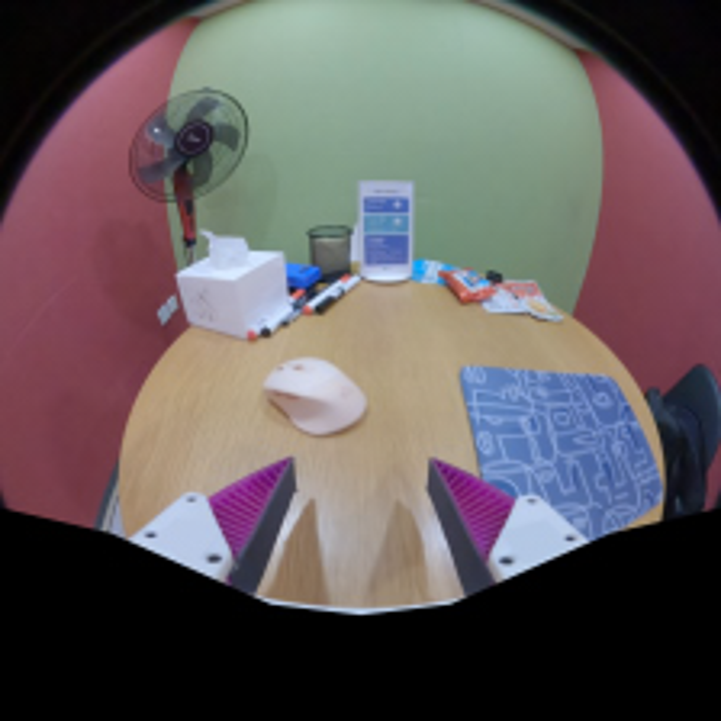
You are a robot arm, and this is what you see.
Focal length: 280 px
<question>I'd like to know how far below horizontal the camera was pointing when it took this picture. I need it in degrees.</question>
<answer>39°</answer>
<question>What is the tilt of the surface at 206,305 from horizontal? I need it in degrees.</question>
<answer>89°</answer>
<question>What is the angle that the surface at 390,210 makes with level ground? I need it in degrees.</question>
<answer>85°</answer>
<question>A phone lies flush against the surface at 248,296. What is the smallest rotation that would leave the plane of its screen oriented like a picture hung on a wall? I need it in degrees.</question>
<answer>2°</answer>
